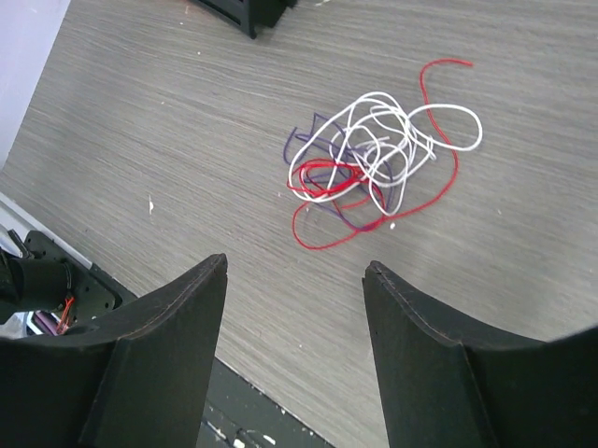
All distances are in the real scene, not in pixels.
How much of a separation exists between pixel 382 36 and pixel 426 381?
0.336 metres

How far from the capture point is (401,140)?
31.7 cm

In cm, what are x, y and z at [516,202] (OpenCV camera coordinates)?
(16.4, -1.6, 27.5)

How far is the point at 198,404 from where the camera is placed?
0.367 ft

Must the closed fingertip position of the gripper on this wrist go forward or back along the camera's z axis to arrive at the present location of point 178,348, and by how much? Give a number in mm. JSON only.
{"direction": "back", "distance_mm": 56}

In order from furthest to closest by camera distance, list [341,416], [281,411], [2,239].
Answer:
[2,239], [281,411], [341,416]

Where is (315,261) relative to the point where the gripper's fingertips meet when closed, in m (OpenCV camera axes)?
(0.016, 0.017, 0.185)

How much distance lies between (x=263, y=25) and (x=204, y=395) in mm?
386

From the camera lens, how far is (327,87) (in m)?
0.352

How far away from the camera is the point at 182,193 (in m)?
0.408

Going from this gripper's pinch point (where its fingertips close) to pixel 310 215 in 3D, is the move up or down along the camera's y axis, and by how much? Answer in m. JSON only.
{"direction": "up", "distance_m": 0.026}

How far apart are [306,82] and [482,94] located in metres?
0.162

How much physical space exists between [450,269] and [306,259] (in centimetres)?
12.3

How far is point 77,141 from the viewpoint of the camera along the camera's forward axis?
497 millimetres

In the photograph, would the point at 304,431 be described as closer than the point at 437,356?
No

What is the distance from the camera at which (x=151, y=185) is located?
429 mm

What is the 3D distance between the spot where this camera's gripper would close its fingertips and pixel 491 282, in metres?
0.196

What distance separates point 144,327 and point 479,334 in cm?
7.0

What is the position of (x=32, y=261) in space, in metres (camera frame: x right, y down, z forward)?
(-0.311, 0.044, 0.420)

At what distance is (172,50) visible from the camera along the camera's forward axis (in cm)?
44.6

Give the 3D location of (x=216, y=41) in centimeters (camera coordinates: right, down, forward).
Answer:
(-9.7, -21.0, 41.8)

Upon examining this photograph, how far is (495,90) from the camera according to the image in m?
0.291

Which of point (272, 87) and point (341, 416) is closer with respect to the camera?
point (341, 416)

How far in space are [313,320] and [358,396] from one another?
0.072 m

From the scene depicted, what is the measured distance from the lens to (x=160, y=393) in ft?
0.266

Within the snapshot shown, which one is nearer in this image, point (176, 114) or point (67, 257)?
point (176, 114)

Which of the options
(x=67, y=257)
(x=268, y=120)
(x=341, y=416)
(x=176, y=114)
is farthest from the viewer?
(x=67, y=257)
